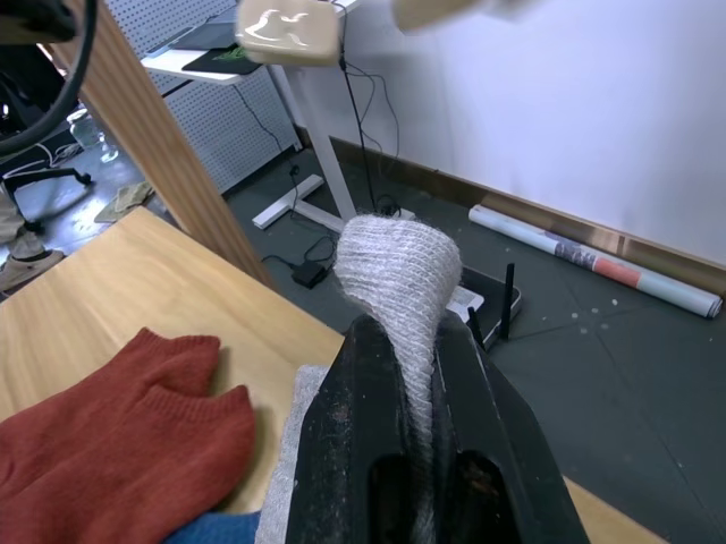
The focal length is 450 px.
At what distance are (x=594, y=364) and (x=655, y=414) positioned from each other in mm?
134

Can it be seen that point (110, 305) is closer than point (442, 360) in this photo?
No

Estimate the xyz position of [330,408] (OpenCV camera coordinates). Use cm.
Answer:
(-0.5, 2.1, 6.6)

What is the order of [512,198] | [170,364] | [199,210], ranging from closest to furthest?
[170,364] → [199,210] → [512,198]

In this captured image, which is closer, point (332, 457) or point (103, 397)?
point (332, 457)

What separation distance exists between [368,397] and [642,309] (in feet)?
3.55

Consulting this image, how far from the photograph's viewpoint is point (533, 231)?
3.619ft

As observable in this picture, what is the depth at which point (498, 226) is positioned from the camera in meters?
1.16

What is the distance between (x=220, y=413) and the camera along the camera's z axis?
253 millimetres

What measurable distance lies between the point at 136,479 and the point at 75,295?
23.1cm

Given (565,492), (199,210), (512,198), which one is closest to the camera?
(565,492)

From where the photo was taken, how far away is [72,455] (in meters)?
0.26

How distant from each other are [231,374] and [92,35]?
19.4 cm

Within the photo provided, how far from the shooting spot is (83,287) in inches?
15.94

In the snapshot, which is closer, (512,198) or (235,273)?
(235,273)

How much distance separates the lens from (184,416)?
0.26m

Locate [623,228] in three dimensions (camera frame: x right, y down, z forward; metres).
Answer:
(0.579, -0.087, 0.971)

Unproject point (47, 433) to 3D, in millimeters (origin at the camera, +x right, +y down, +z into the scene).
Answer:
(-194, 102, 268)

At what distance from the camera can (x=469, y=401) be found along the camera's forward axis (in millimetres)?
64

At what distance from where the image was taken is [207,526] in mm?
213

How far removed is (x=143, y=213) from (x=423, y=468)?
18.75 inches

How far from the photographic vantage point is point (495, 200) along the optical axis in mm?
1173
